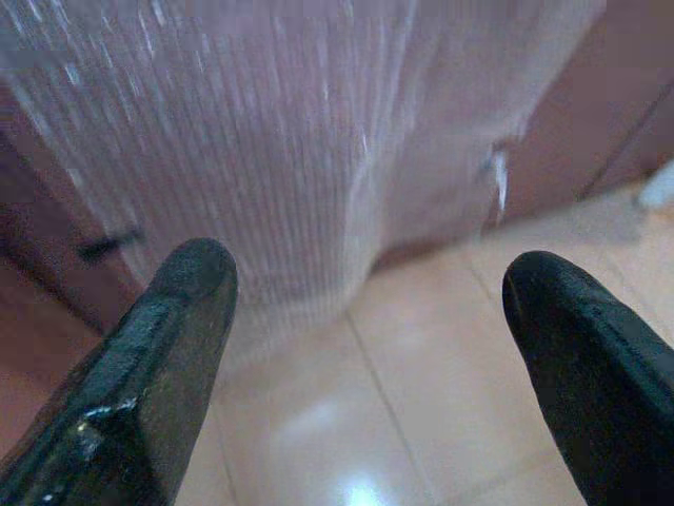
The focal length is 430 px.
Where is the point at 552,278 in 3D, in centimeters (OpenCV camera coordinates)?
(4.3, 0.6, 8.5)

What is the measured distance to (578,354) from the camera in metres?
0.07

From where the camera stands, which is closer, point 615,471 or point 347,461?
point 615,471

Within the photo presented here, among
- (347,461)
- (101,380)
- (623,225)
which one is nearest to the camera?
(101,380)

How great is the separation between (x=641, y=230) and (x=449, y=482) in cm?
73.4

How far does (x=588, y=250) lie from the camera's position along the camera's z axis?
0.94 metres

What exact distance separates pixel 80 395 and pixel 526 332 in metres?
0.08

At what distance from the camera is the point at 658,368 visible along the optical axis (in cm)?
6.0

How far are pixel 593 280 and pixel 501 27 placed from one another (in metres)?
0.35

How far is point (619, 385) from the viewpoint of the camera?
2.47 inches

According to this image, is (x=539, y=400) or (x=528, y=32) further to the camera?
(x=528, y=32)

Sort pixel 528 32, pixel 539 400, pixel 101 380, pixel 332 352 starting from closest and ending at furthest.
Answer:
pixel 101 380, pixel 539 400, pixel 528 32, pixel 332 352

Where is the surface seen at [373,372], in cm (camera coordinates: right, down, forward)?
(6.8, 23.1, 79.6)

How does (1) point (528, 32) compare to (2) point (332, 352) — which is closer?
(1) point (528, 32)

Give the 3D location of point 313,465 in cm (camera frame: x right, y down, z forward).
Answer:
(-4.1, 36.4, 70.9)

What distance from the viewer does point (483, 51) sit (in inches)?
14.53

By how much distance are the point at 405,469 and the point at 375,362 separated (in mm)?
191

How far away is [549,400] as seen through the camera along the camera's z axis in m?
0.08

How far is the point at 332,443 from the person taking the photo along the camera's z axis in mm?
728

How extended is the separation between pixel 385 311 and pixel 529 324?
78.3 cm

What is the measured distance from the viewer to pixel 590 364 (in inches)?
2.70

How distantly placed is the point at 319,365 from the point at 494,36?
2.042ft

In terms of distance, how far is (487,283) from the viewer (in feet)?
2.93
